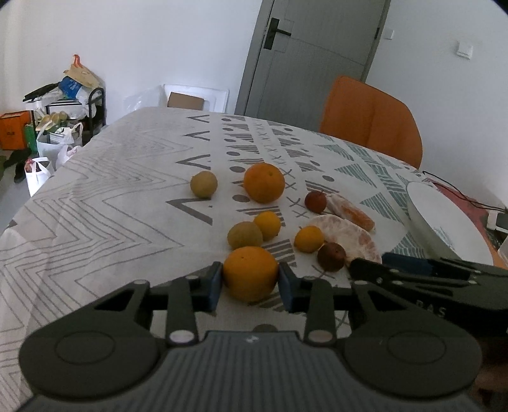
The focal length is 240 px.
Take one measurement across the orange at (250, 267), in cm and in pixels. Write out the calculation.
Physical span ~ 3.6 cm
Edge pixels: (250, 246), (250, 303)
Span in the image = 303 - 246 = 57 px
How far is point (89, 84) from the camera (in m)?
1.132
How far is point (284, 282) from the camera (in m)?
0.119
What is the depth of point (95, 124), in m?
1.340
